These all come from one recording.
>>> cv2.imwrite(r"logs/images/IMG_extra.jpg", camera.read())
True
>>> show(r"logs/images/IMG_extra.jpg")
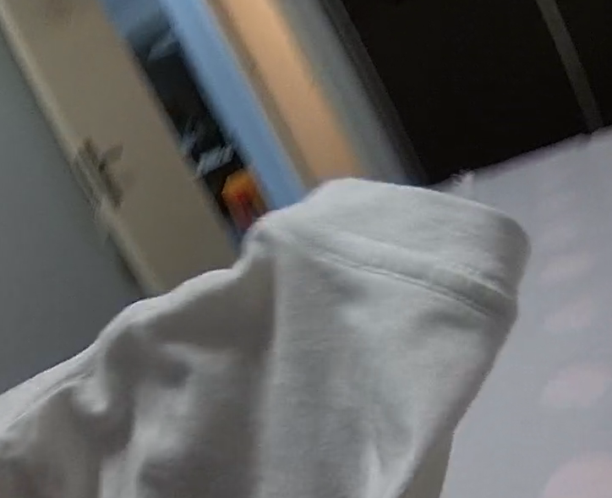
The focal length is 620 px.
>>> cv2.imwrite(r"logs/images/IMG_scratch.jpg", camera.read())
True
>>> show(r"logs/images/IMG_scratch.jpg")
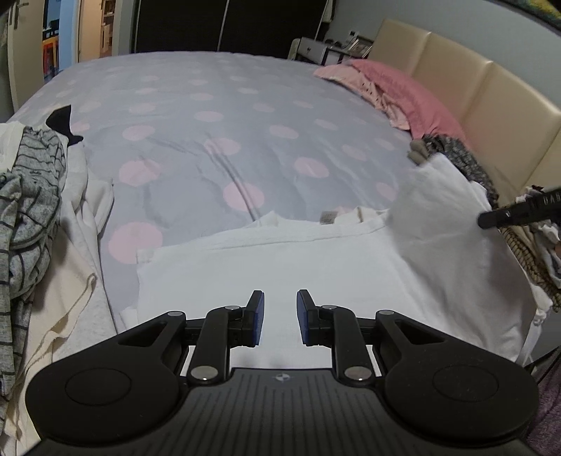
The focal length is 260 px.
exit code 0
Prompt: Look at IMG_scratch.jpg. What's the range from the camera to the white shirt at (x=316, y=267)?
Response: That's 0.32 m.

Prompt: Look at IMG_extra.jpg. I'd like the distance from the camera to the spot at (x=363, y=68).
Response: Around 2.53 m.

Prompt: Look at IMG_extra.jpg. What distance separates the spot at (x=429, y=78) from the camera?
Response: The spot at (x=429, y=78) sits about 2.47 m away.

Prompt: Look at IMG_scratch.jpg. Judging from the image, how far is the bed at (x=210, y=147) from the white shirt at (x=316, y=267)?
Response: That's roughly 0.29 m.

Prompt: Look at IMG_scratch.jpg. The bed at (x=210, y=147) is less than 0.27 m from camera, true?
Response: No

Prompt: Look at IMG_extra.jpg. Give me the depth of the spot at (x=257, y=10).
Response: Close to 3.62 m.

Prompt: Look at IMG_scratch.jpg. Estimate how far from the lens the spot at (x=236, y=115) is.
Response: Approximately 0.56 m.

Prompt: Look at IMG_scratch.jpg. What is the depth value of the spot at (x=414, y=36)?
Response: It's about 1.09 m away.

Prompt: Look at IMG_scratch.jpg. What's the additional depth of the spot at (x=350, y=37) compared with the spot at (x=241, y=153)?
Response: Close to 1.25 m.

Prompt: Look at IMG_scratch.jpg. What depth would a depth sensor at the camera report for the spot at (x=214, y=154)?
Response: Close to 0.43 m.

